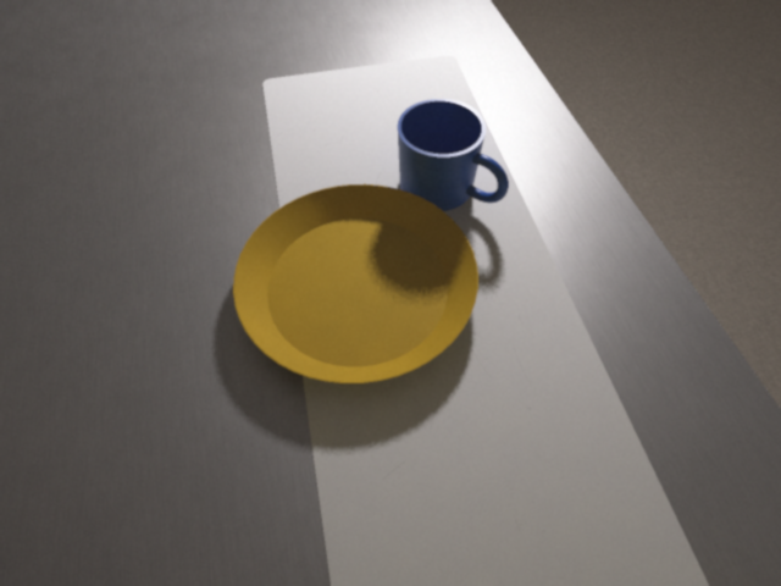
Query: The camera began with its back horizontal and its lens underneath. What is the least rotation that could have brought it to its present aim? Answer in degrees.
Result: 34 deg.
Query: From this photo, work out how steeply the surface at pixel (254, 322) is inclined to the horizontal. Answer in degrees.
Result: 43 deg.
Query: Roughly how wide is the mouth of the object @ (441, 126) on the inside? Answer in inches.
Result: 2.9 inches.
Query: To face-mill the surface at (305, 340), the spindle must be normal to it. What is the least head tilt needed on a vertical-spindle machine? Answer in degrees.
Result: 0 deg.
